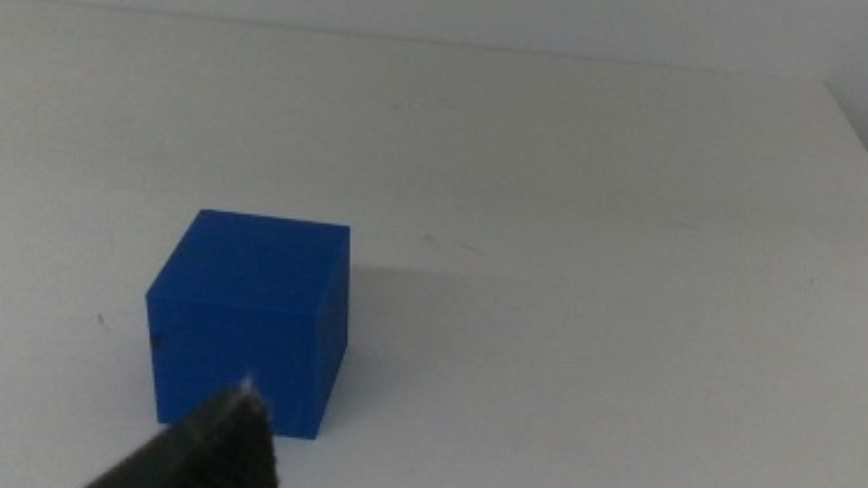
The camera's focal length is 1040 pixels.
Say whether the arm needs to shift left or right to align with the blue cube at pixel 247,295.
left
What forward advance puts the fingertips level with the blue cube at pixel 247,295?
18.4 cm
